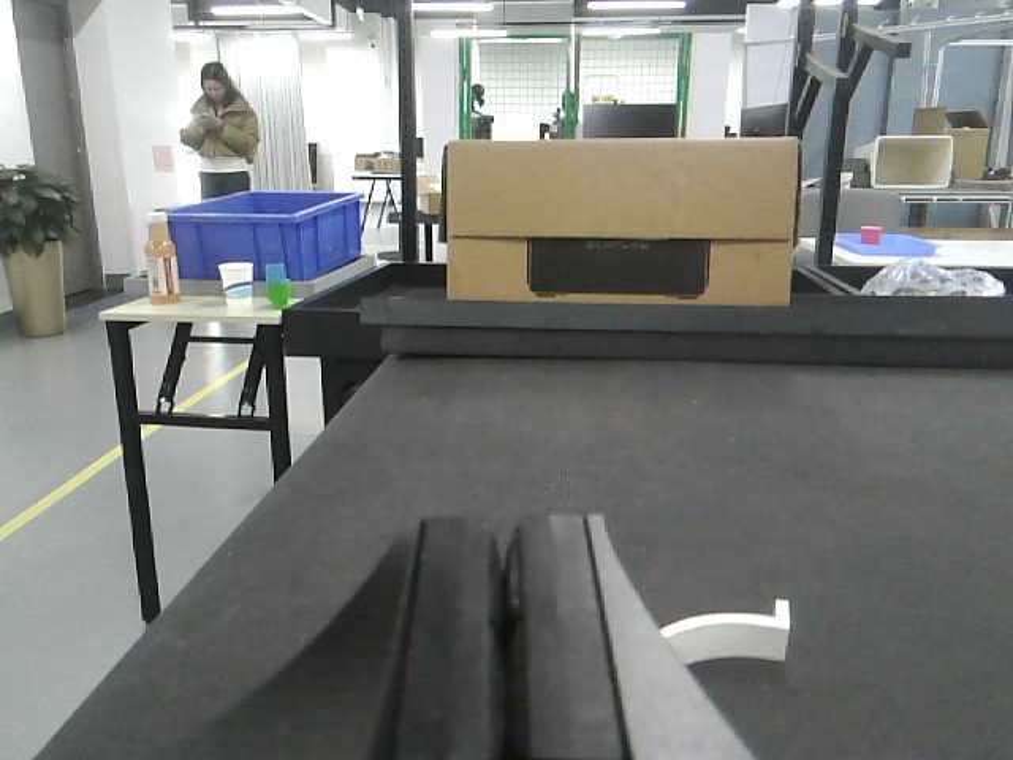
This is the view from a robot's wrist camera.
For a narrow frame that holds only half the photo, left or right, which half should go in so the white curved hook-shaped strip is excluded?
left

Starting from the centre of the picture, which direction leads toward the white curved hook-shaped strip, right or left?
right

